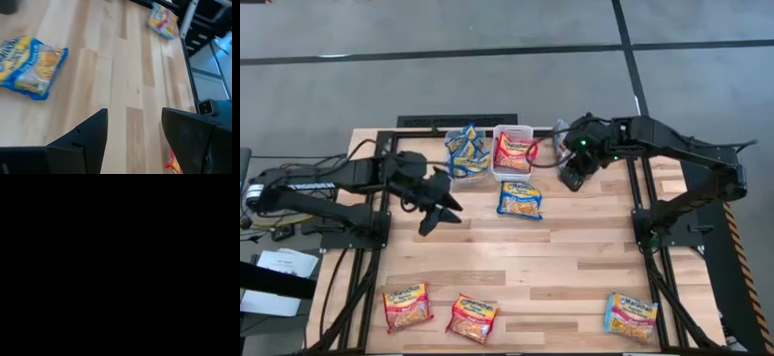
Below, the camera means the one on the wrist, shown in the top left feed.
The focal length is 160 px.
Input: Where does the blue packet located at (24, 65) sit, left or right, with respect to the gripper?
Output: left
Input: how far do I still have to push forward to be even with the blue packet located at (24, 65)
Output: approximately 8.0 inches
